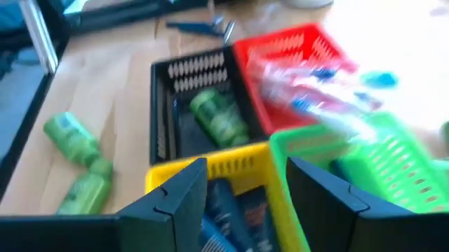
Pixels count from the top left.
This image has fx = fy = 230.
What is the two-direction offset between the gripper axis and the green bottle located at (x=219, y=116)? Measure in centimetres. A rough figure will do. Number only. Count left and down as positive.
(2, 3)
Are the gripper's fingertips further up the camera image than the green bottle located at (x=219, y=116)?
Nope
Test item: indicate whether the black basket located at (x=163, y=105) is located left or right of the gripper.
left
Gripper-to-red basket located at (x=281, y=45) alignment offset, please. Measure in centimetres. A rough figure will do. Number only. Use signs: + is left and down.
(-6, -5)
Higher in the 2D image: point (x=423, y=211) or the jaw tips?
The jaw tips
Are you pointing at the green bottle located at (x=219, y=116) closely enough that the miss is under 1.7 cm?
Nope
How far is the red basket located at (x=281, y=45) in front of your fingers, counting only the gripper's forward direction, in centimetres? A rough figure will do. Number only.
23
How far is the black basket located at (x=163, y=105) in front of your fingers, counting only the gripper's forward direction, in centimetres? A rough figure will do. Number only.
17
